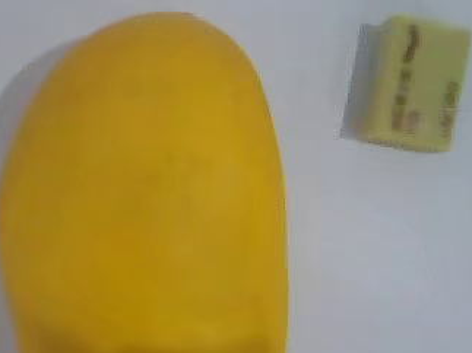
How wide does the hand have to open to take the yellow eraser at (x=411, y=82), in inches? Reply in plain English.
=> The physical width of the yellow eraser at (x=411, y=82) comes out to 0.8 in.
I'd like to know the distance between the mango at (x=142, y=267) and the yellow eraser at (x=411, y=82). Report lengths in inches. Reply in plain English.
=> The segment joining the mango at (x=142, y=267) and the yellow eraser at (x=411, y=82) has a length of 3.6 in.
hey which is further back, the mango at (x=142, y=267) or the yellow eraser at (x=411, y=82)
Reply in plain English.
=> In terms of distance to the camera, between the mango at (x=142, y=267) and the yellow eraser at (x=411, y=82) the larger belongs to the yellow eraser.
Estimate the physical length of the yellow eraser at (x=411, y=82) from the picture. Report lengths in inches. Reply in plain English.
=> The physical length of the yellow eraser at (x=411, y=82) comes to roughly 1.3 in.
